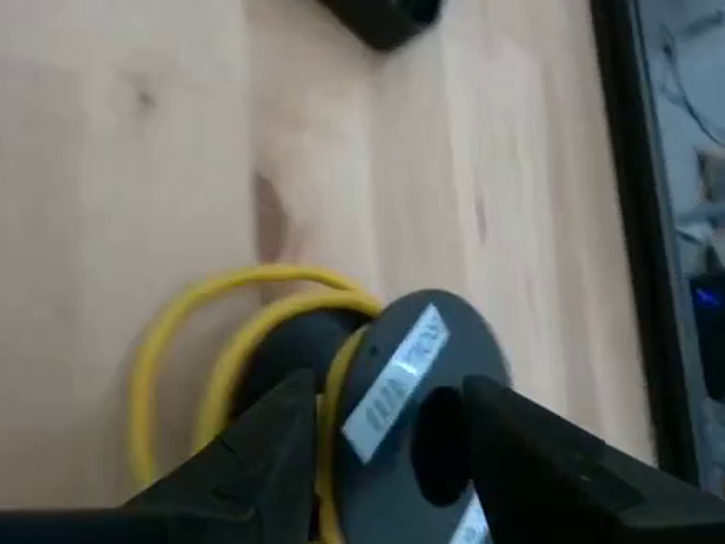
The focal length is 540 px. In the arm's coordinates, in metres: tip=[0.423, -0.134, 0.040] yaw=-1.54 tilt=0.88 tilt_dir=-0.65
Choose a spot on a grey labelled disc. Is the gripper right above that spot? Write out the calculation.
Grey labelled disc: pixel (408, 415)
Spot straight below the gripper: (393, 395)
Offset right in the image ≈ 0.001 m
Offset up in the image ≈ -0.004 m
Image right, in the arm's axes = (cos(yaw), sin(yaw)) = (cos(-1.54), sin(-1.54)) = (0.031, -1.000)
Image up, in the arm's axes = (-sin(yaw), cos(yaw)) = (1.000, 0.031)
Move = offset right · image right + offset up · image up = 0.001 · (0.031, -1.000) + (-0.004) · (1.000, 0.031) = (-0.004, -0.001) m
New position = tip + move = (0.423, -0.134) + (-0.004, -0.001) = (0.419, -0.135) m
Distance to move = √((-0.004)² + (-0.001)²) = 0.004 m
Lined up (within 0.02 m)? 0.004 < 0.02, so yes
